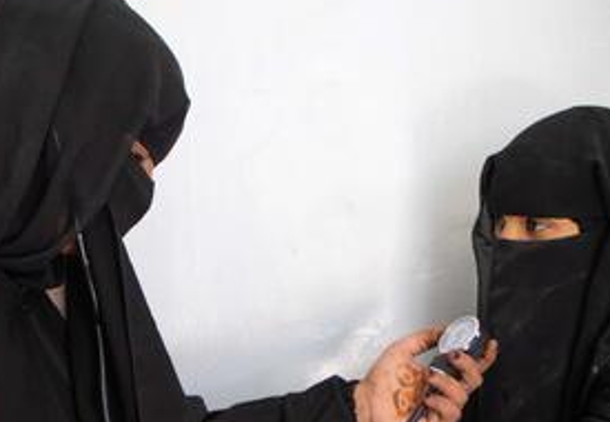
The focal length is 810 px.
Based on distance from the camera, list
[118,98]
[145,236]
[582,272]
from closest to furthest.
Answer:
[118,98]
[582,272]
[145,236]

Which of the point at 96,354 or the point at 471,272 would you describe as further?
the point at 471,272

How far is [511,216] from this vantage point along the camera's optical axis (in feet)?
4.05

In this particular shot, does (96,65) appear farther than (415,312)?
No

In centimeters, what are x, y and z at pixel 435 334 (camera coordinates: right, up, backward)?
(21, -20, -132)

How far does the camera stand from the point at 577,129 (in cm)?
122

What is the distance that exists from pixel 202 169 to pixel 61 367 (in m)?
0.54

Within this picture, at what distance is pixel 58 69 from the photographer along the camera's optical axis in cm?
94

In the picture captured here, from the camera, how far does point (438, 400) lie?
1.19 metres

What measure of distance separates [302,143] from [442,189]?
0.28 m

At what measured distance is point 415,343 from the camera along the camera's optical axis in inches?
50.9

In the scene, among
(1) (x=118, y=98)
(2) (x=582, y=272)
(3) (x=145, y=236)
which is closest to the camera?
(1) (x=118, y=98)

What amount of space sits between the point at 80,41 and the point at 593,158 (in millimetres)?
698

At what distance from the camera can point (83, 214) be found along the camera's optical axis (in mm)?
935

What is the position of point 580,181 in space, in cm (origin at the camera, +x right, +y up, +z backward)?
(37, 4, -118)

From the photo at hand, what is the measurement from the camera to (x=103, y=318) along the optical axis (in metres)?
1.04

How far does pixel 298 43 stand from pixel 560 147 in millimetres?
521

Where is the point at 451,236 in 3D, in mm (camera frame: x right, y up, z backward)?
(269, -52, -1580)

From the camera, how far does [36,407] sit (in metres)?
0.98

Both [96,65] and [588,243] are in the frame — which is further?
[588,243]

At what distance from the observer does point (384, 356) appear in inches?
50.8

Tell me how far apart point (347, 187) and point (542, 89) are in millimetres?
398

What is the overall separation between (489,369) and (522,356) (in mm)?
58
